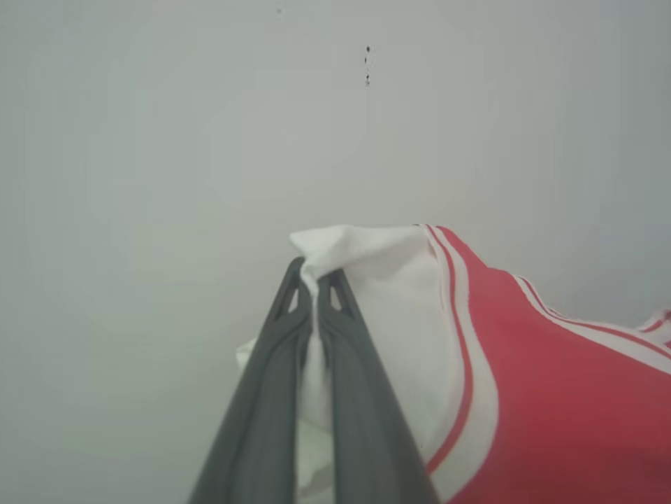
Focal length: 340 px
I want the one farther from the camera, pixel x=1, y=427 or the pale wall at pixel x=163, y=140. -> Pixel x=1, y=427 is more distant.
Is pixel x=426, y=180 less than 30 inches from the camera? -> Yes
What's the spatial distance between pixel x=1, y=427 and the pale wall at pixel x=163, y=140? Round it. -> It's about 17 inches.
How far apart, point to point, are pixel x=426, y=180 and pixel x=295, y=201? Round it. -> Somewhere around 6 inches.
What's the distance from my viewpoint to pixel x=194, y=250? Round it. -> 15 inches or so.
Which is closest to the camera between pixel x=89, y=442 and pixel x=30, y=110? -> Looks like pixel x=30, y=110.
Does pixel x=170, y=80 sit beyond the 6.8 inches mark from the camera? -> Yes
